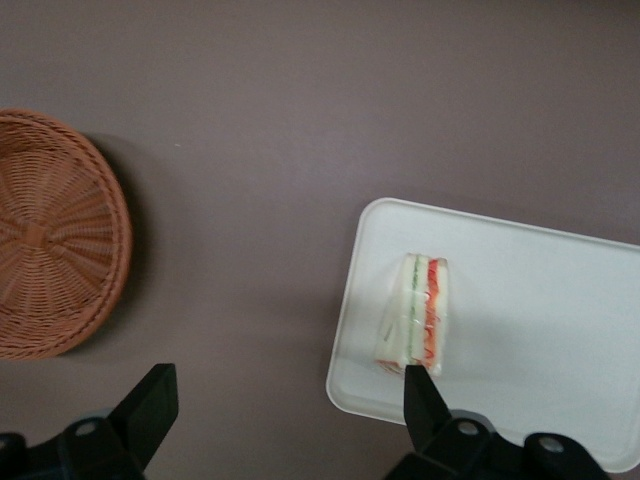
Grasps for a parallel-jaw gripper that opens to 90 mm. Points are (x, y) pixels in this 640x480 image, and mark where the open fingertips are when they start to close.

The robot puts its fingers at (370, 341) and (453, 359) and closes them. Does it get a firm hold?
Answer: Yes

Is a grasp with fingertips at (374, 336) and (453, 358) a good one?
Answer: Yes

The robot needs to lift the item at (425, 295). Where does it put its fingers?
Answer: [[379, 313], [462, 338]]

